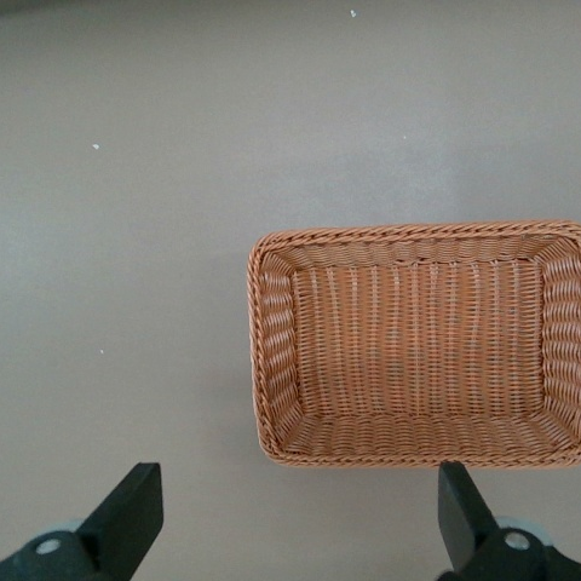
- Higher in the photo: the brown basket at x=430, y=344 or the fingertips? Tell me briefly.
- In the photo, the brown basket at x=430, y=344 appears higher than the fingertips.
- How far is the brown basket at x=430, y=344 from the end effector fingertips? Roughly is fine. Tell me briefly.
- 0.37 metres in a straight line.
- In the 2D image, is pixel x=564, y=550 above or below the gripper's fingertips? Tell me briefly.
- In the 2D image, pixel x=564, y=550 is below the gripper's fingertips.
